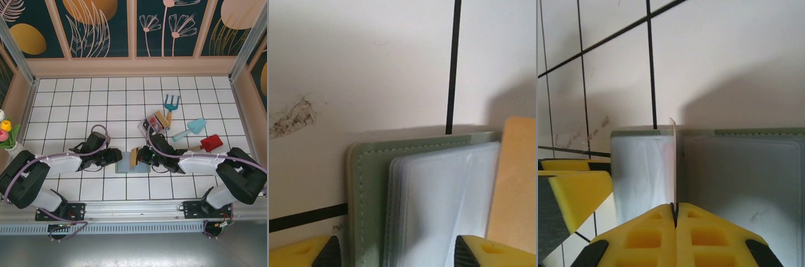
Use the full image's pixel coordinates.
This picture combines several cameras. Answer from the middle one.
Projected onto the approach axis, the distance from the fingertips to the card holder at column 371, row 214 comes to 0.7 centimetres.
